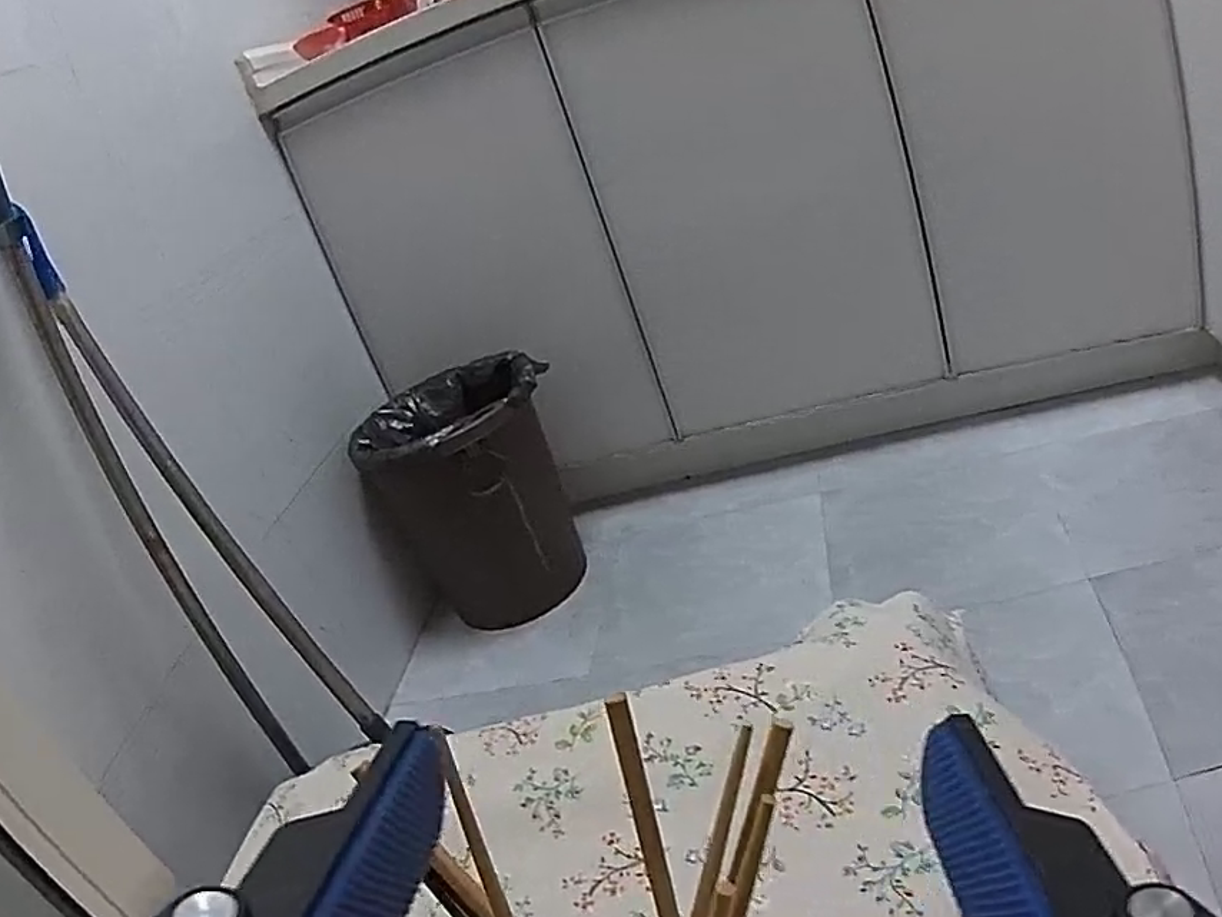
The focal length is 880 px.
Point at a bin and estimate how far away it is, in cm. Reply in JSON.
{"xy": [458, 464], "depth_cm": 103.3}
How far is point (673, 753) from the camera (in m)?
0.518
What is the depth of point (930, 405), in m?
1.235
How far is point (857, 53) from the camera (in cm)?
96.4
